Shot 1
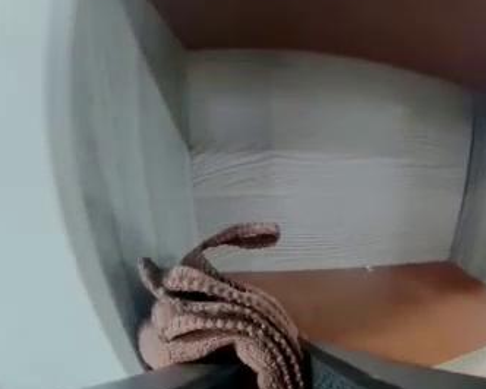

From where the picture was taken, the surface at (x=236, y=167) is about 18.9 centimeters away.
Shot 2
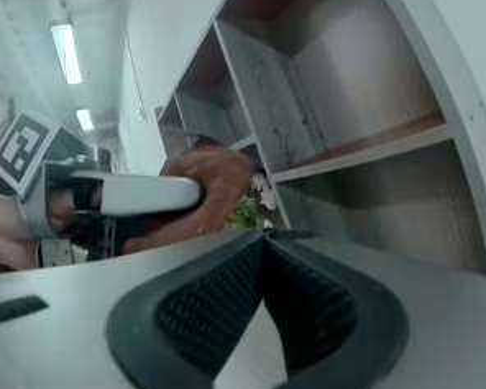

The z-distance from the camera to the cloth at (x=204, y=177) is 20.6 centimeters.
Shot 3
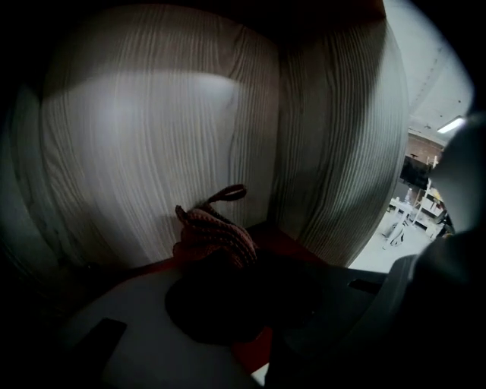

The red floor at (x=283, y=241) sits 14.5 centimeters from the camera.
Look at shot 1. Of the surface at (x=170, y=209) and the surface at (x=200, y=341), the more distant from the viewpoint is the surface at (x=170, y=209).
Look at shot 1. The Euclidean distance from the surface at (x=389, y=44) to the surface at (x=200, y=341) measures 21.6 centimeters.
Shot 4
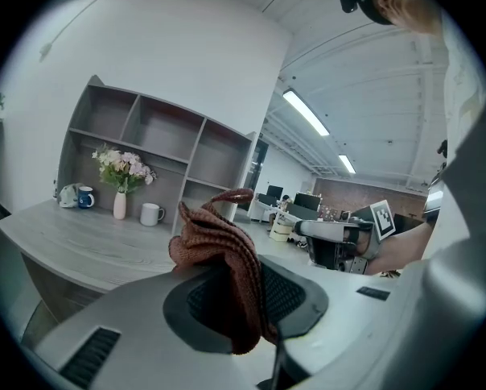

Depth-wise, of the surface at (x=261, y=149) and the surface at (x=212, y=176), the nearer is the surface at (x=212, y=176).
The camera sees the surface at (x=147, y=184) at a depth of 51.7 centimeters.
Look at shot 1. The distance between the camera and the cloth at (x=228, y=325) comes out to 7.5 centimeters.
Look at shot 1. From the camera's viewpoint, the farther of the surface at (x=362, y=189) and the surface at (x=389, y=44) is the surface at (x=362, y=189).
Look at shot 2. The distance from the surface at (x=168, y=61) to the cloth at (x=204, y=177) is 107.2 centimeters.
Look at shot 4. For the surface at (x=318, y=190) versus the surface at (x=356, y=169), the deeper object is the surface at (x=318, y=190).
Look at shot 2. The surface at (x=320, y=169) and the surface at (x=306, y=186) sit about 11.9 centimeters from each other.
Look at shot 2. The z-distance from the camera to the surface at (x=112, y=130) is 402.5 centimeters.
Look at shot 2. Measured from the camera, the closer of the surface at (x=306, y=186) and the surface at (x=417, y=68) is the surface at (x=417, y=68).
